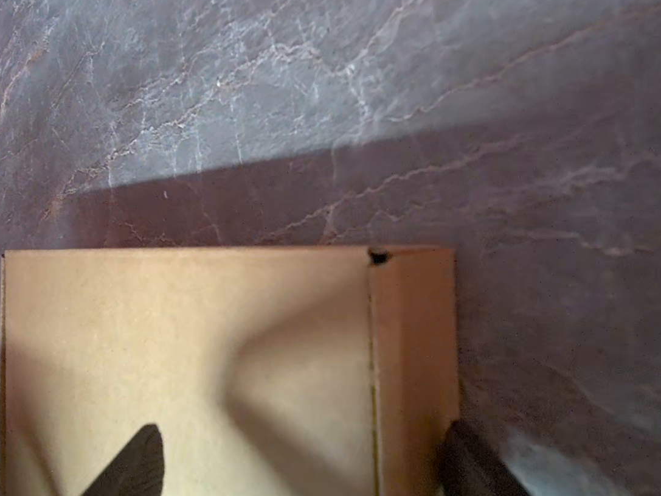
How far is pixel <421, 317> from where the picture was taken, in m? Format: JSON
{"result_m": 0.096}

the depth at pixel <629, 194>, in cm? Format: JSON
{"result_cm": 9.8}

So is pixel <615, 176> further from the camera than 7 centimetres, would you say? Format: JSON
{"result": true}

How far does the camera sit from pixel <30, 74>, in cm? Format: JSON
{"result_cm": 25.6}

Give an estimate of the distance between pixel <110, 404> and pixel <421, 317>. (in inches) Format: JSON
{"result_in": 4.3}

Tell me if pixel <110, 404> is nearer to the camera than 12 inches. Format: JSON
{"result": true}

